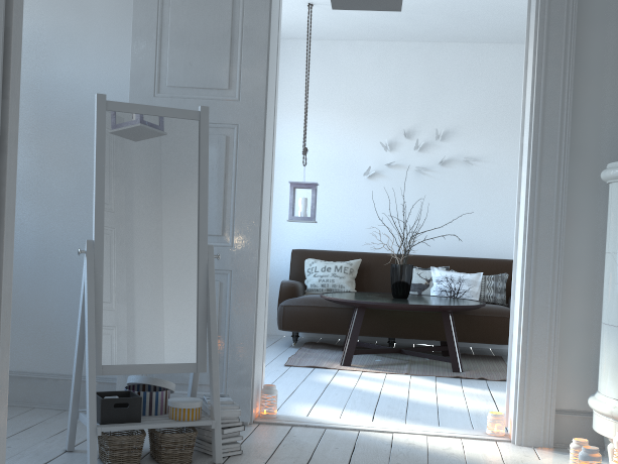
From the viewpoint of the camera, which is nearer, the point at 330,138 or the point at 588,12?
the point at 588,12

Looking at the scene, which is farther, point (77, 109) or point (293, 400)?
point (293, 400)

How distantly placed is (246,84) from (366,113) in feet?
13.5

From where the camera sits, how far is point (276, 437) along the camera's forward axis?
4203mm

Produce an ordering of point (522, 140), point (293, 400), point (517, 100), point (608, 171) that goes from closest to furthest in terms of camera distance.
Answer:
point (608, 171), point (522, 140), point (293, 400), point (517, 100)

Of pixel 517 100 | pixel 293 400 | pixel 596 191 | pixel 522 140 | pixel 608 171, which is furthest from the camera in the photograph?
pixel 517 100

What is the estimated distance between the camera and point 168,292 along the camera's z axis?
147 inches

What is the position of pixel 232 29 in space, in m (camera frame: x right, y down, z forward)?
(-0.38, -0.99, 4.41)

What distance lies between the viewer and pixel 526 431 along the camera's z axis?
4267 millimetres

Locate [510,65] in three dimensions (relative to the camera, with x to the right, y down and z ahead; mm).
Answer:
(1848, -1528, 8253)

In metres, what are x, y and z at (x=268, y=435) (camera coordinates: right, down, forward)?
(-0.19, 0.97, 4.24)

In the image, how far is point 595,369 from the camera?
4283 millimetres

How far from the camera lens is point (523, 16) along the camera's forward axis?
729 centimetres

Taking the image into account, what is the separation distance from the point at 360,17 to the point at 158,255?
4423mm

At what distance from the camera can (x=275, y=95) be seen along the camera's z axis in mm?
4743

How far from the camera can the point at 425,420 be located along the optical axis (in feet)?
15.7

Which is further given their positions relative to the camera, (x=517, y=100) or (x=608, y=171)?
(x=517, y=100)

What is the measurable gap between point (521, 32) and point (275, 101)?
151 inches

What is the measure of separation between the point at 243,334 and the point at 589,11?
228 cm

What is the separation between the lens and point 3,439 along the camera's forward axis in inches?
69.7

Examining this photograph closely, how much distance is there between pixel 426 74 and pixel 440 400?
153 inches

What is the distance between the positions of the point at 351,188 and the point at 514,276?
396 cm

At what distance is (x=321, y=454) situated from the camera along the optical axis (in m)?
3.91
